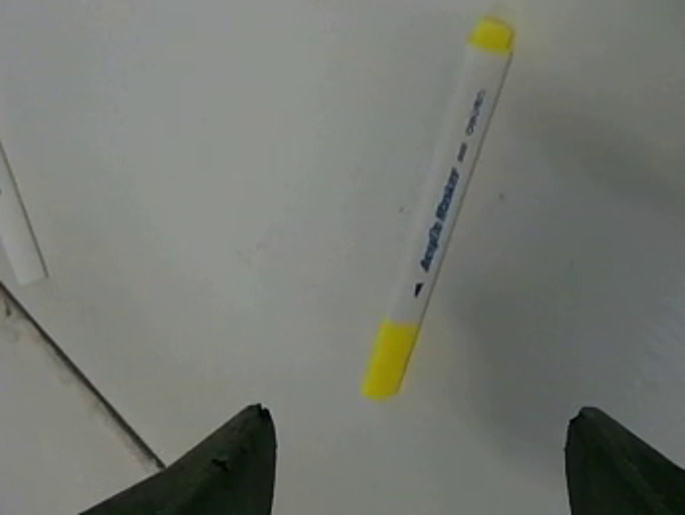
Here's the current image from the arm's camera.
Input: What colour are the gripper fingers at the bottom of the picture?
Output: The gripper fingers are very dark, close to black.
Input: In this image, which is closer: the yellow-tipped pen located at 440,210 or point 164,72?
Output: The yellow-tipped pen located at 440,210
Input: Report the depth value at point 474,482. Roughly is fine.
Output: Approx. 25cm
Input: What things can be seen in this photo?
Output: A marker lies on a pale surface, with part of another white object at the left edge and two dark gripper fingers at the bottom.
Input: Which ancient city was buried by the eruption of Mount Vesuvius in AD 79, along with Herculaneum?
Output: Pompeii
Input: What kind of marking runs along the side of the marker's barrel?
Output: Dark blue printed lettering
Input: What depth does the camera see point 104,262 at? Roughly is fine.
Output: Approx. 34cm
